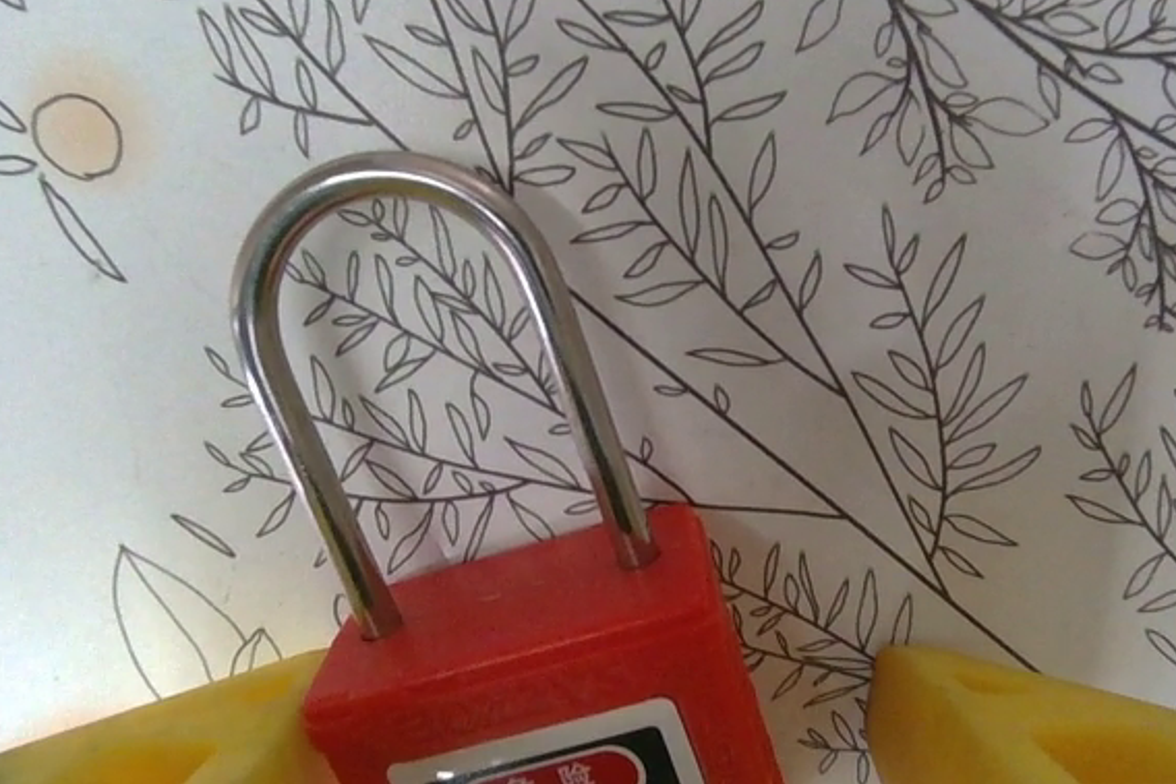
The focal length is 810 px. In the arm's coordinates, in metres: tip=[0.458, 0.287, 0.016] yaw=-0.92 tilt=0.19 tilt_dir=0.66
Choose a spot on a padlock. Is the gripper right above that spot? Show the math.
Padlock: pixel (508, 644)
Going straight down, the gripper lands at: (627, 681)
Gap right in the picture ~ -0.011 m
Gap up in the picture ~ 0.016 m
Picture right, in the arm's axes = (cos(yaw), sin(yaw)) = (cos(-0.92), sin(-0.92)) = (0.606, -0.796)
Picture up, in the arm's axes = (-sin(yaw), cos(yaw)) = (0.796, 0.606)
Move = gap right * picture right + gap up * picture up = -0.011 * (0.606, -0.796) + 0.016 * (0.796, 0.606) = (0.006, 0.018) m
Target = tip + move = (0.458, 0.287) + (0.006, 0.018) = (0.464, 0.305) m
Distance to move = sqrt(0.006**2 + 0.018**2) = 0.019 m
Lined up (within 0.02 m)? 0.019 < 0.02, so yes
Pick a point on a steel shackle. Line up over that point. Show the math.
Steel shackle: pixel (295, 400)
Going straight down, the gripper lands at: (627, 681)
Gap right in the picture ~ -0.033 m
Gap up in the picture ~ 0.035 m
Picture right, in the arm's axes = (cos(yaw), sin(yaw)) = (cos(-0.92), sin(-0.92)) = (0.606, -0.796)
Picture up, in the arm's axes = (-sin(yaw), cos(yaw)) = (0.796, 0.606)
Move = gap right * picture right + gap up * picture up = -0.033 * (0.606, -0.796) + 0.035 * (0.796, 0.606) = (0.008, 0.047) m
Target = tip + move = (0.458, 0.287) + (0.008, 0.047) = (0.466, 0.334) m
Distance to move = sqrt(0.008**2 + 0.047**2) = 0.048 m
Lined up already (within 0.02 m)? 0.048 >= 0.02, so no
